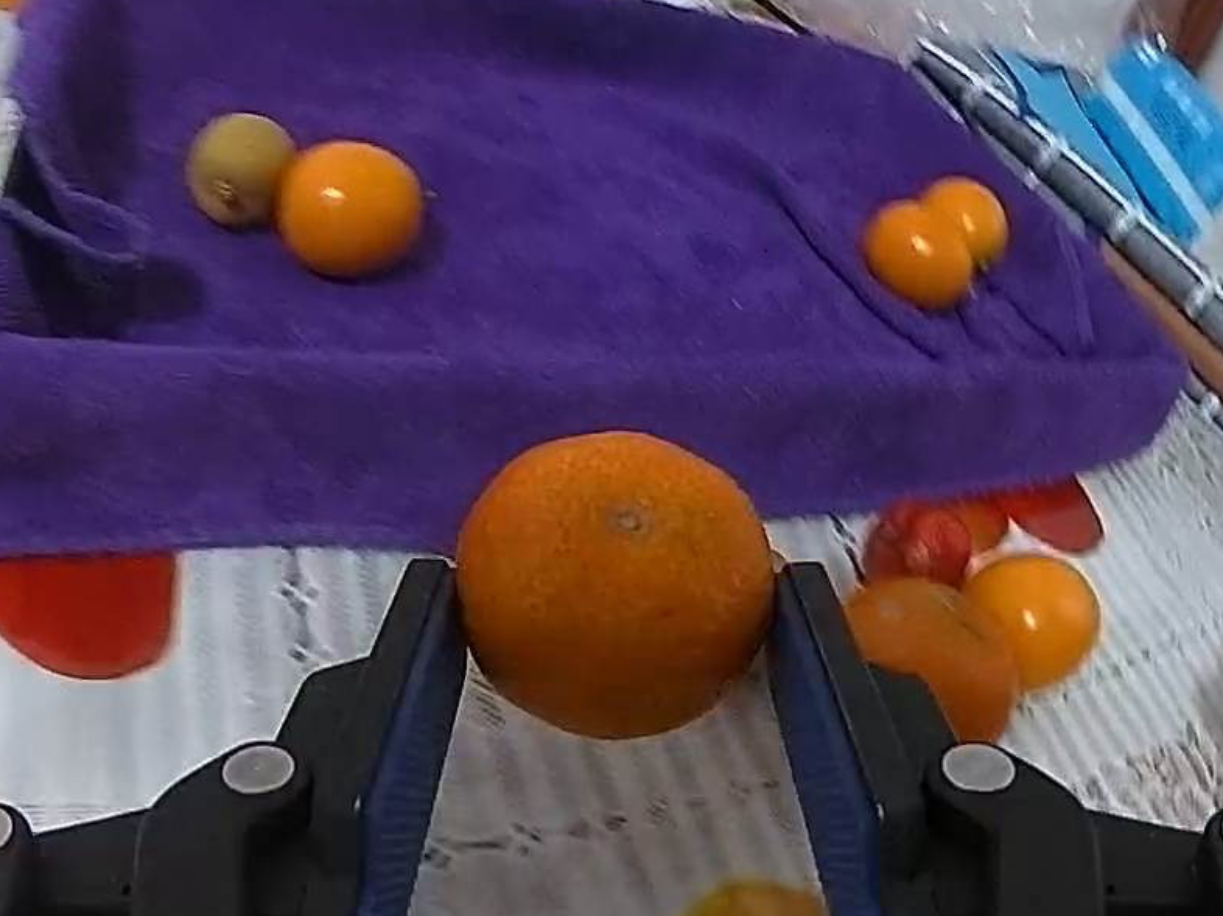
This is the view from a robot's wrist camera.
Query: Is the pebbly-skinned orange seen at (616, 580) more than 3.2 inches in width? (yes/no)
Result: no
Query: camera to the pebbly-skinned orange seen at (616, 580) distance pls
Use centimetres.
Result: Approximately 10.8 centimetres.
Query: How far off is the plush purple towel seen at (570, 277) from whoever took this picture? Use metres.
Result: 0.251 metres or so.
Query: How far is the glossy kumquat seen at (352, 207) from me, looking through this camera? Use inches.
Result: Close to 8.2 inches.
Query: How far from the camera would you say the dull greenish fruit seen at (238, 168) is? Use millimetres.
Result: Its depth is about 207 millimetres.
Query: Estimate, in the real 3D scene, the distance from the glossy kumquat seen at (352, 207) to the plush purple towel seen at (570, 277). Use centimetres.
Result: It's about 6.6 centimetres.
